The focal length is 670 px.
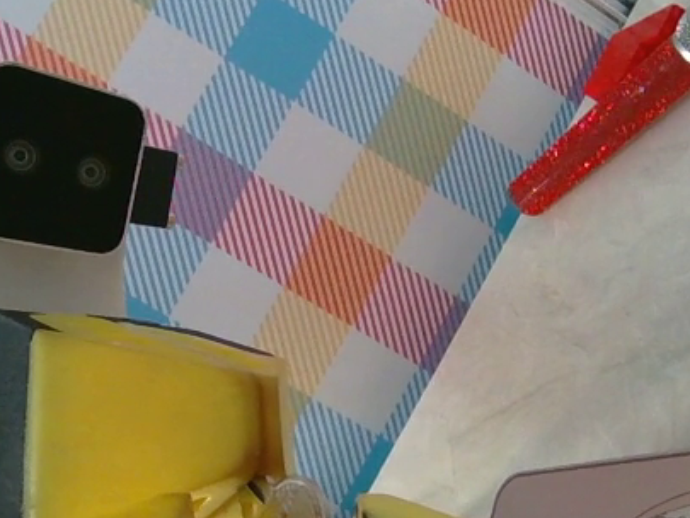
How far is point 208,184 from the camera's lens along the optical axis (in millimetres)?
686

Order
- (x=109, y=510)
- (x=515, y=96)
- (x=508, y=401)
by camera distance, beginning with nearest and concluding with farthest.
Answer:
(x=109, y=510) → (x=508, y=401) → (x=515, y=96)

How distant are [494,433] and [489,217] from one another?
307 mm

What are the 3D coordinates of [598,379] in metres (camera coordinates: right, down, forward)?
(0.164, 0.079, 0.457)

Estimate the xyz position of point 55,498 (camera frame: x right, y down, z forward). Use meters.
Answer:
(-0.042, 0.035, 0.091)

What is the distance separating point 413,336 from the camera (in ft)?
2.435

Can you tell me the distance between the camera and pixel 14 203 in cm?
15.4

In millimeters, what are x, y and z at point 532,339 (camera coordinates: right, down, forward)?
(147, 65, 552)

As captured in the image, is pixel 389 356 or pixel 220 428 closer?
pixel 220 428

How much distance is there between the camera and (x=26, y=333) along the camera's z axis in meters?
0.104

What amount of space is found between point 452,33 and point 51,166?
67.2 centimetres

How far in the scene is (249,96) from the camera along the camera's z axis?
70.0 cm

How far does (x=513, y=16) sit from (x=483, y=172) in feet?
0.595

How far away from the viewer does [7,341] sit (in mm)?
112

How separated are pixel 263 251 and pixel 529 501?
1.443ft

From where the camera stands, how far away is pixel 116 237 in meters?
0.170

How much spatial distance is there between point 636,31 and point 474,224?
24.4cm

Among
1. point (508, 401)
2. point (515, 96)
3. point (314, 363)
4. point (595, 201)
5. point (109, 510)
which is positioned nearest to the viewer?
point (109, 510)

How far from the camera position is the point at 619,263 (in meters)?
0.509

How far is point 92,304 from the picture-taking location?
0.172 metres

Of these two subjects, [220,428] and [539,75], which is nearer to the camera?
[220,428]

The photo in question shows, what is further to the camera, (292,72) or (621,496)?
(292,72)

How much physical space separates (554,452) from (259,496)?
399 millimetres
